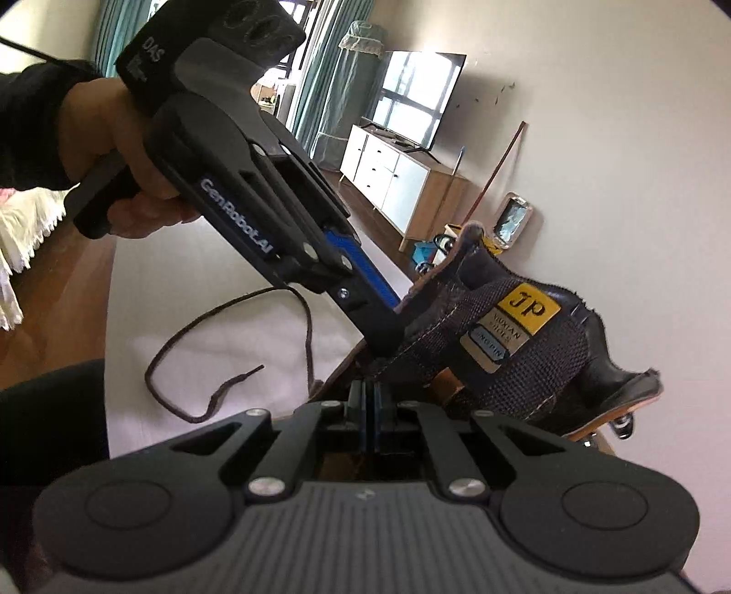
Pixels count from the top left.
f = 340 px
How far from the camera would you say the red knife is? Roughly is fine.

no red knife in view

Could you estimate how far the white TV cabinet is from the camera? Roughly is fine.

214 centimetres

